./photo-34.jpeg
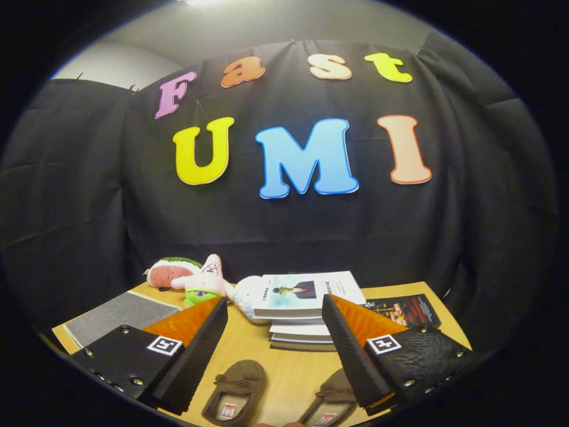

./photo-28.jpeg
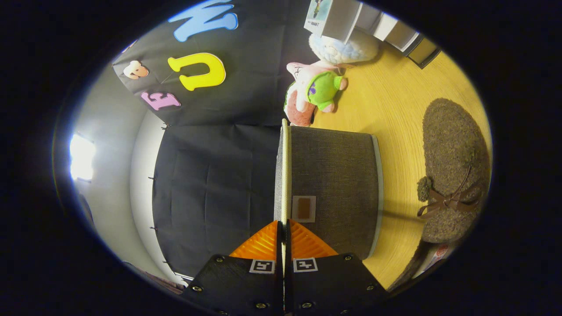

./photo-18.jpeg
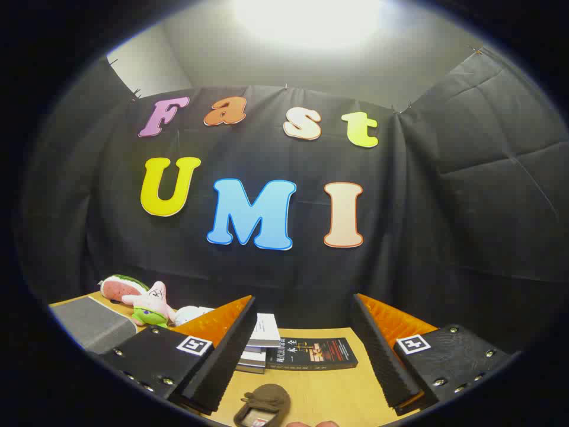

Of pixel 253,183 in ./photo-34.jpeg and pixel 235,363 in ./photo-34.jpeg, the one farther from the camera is pixel 253,183 in ./photo-34.jpeg.
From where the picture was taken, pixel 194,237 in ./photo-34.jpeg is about 31.4 inches away.
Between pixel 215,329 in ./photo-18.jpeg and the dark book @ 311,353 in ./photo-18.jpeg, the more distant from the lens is the dark book @ 311,353 in ./photo-18.jpeg.
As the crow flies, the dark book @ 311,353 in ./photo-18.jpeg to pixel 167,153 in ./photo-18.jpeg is 45.4 inches.
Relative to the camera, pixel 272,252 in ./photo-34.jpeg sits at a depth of 29.1 inches.
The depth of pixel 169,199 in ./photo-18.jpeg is 31.3 inches.
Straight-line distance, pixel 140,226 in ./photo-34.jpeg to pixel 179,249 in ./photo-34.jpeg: 13.0 inches.
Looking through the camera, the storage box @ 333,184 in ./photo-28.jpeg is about 6.9 inches away.
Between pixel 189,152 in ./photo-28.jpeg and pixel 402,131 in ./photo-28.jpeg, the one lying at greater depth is pixel 189,152 in ./photo-28.jpeg.
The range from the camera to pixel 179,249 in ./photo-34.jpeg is 32.3 inches.
